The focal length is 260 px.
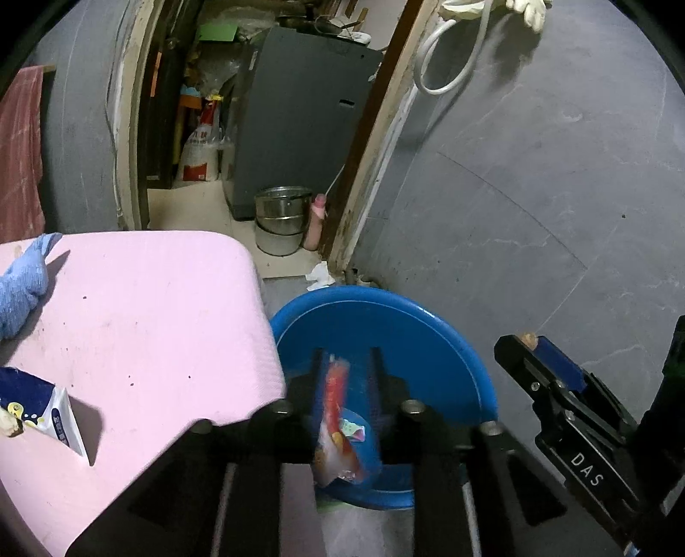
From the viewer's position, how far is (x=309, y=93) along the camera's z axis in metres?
0.80

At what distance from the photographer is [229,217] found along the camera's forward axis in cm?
110.8

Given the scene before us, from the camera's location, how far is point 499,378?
54.6cm

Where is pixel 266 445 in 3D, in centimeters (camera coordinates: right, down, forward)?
(-2.2, 4.4, 6.2)

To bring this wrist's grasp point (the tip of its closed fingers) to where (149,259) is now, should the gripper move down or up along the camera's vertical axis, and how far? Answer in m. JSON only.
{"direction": "up", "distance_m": 0.059}

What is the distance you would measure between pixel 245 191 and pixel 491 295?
0.97 meters

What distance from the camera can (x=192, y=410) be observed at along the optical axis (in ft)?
0.37

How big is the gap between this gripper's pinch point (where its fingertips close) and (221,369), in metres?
0.07

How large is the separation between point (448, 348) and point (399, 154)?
0.64 m

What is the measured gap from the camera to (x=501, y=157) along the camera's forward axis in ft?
1.61

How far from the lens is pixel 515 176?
1.546 feet

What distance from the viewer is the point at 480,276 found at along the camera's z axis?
598 millimetres

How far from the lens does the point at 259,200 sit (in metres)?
0.88

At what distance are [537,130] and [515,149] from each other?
0.08 meters

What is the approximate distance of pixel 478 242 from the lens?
596 millimetres

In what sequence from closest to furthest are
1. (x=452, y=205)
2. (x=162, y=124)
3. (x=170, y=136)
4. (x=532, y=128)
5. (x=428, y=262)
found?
(x=532, y=128)
(x=452, y=205)
(x=428, y=262)
(x=162, y=124)
(x=170, y=136)

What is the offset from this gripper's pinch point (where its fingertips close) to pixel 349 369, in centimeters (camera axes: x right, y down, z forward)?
(1.0, 9.4, 28.0)

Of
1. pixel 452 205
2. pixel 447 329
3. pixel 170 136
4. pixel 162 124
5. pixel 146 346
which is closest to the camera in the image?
pixel 146 346

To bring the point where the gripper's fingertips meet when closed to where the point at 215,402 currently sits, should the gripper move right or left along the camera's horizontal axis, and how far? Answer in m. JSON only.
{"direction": "left", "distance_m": 0.069}

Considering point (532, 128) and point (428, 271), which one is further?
point (428, 271)

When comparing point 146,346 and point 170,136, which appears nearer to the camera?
point 146,346

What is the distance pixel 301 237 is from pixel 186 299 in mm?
885

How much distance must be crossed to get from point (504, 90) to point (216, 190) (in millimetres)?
1385

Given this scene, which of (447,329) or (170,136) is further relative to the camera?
(170,136)

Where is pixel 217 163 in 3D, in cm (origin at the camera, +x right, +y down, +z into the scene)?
(-74.9, -74.2, 129.8)

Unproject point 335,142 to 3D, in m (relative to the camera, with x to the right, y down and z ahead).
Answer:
(-0.036, -0.628, 1.004)

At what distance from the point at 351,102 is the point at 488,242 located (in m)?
0.81
